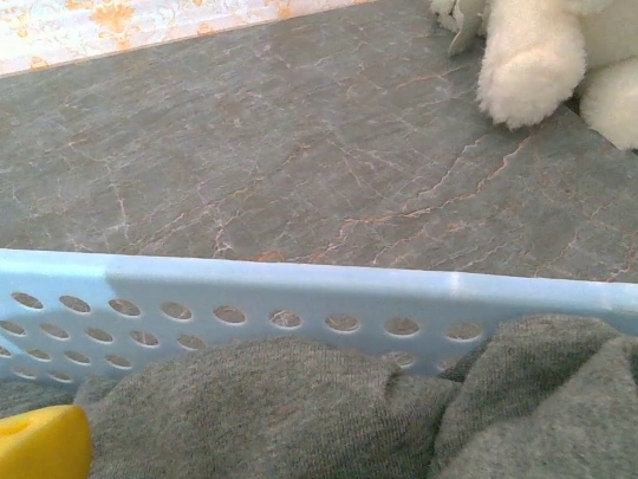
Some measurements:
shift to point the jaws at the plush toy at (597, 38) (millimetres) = right 149, up 70
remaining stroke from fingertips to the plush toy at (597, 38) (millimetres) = 206
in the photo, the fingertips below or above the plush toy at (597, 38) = below
